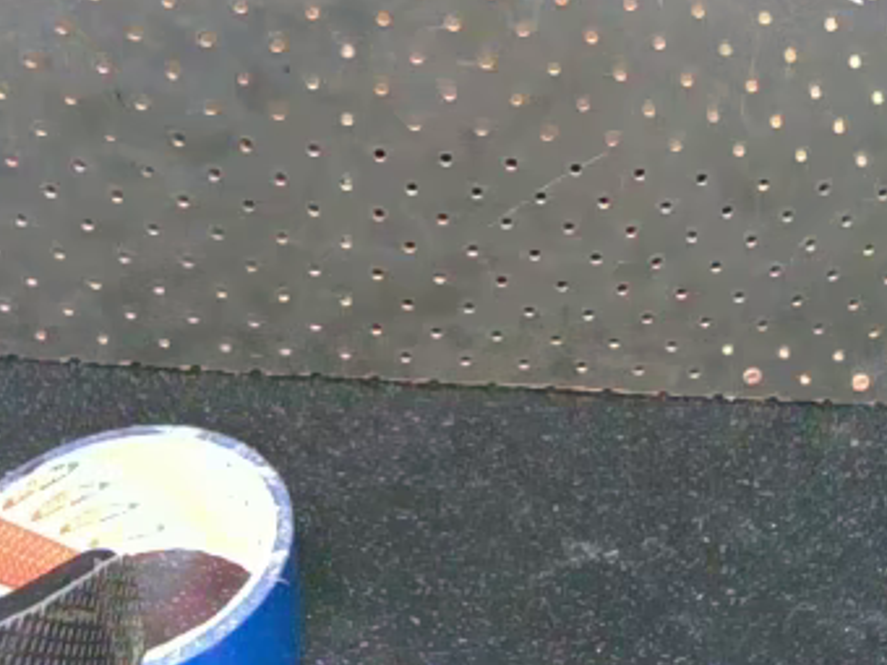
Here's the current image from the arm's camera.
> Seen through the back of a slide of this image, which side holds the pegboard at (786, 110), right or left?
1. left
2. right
1
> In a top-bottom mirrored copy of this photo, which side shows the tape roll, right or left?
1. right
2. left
2
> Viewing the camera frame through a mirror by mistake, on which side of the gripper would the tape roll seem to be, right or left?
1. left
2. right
2
